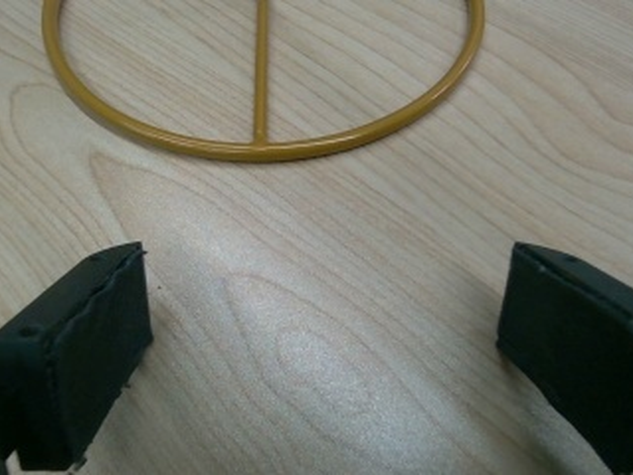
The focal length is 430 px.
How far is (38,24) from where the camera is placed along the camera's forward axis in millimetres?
148

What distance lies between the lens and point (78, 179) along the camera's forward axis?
0.117 metres

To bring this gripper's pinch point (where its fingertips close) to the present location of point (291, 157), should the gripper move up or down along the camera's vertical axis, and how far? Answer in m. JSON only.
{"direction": "up", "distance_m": 0.029}

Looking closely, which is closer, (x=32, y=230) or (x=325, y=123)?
(x=32, y=230)

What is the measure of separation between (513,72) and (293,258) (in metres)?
0.100

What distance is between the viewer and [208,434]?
8.9 cm

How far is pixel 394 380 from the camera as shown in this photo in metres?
0.097

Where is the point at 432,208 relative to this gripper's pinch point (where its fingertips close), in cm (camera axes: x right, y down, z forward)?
(3.0, -1.4, 0.6)

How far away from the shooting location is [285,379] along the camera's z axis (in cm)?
9.5

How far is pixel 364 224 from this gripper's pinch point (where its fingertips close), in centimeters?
1.5

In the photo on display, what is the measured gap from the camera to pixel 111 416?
3.52 inches

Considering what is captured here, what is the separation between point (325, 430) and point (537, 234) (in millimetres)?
74

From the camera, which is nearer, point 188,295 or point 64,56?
point 188,295

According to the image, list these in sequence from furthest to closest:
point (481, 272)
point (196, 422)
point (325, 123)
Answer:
point (325, 123) → point (481, 272) → point (196, 422)

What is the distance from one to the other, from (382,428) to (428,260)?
4.2 cm

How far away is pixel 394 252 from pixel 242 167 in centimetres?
4.9

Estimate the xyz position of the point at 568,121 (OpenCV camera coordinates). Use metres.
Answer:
(0.077, -0.036, 0.137)

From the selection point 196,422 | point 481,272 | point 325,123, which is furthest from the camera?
point 325,123

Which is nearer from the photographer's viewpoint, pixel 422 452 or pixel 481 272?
pixel 422 452

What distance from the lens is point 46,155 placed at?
0.120 meters

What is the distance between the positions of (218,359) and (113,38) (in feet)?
0.393

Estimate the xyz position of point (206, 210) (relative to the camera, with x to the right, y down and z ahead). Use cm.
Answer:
(-3.0, -0.7, 11.5)

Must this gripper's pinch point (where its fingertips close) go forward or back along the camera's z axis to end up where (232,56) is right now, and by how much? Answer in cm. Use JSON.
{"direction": "forward", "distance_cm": 3.1}

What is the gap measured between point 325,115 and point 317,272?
5.2 cm

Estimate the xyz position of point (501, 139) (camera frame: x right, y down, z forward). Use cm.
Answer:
(5.5, -2.9, 13.2)

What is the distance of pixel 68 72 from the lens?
5.18 inches

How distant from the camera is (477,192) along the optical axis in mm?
122
